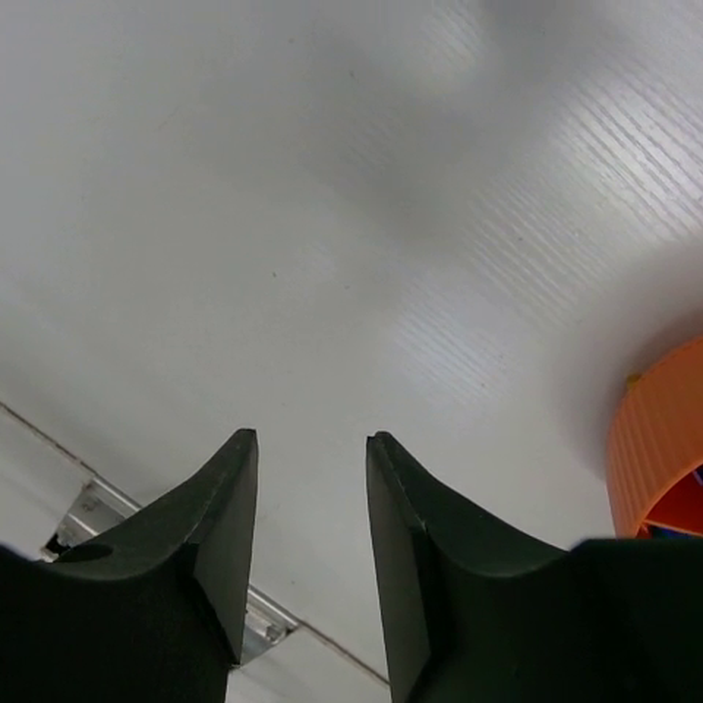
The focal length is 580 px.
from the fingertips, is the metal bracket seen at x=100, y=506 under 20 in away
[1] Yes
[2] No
1

